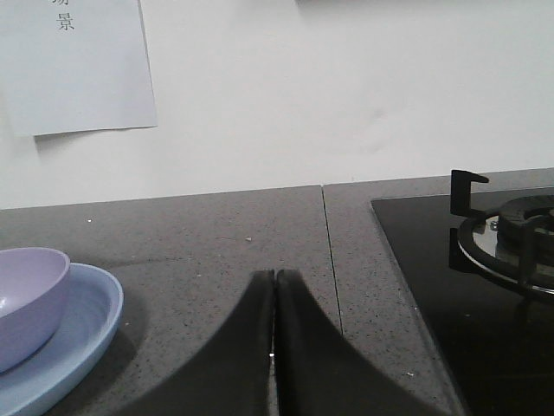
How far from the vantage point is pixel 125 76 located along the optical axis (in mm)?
640

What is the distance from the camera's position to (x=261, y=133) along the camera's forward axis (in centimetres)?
66.7

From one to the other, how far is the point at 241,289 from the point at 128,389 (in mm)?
133

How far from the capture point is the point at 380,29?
0.617m

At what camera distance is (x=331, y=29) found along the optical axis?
2.030ft

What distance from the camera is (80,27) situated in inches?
24.37

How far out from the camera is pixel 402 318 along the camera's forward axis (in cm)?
32.4

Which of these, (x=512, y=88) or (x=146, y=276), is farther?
(x=512, y=88)

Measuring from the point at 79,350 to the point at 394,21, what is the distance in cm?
56.2

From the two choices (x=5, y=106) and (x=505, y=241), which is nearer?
(x=505, y=241)

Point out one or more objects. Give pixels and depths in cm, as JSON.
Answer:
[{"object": "black gas hob", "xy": [485, 261], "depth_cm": 37.3}]

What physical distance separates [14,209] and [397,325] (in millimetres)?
665

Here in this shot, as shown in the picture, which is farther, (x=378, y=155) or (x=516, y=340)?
(x=378, y=155)

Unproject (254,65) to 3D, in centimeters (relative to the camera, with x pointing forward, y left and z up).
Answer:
(63.7, 3.4, 19.2)

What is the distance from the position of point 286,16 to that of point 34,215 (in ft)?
1.646

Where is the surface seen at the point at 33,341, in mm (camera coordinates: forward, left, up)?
(287, 163, -98)

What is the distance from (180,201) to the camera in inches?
26.38

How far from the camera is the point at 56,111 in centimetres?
65.2
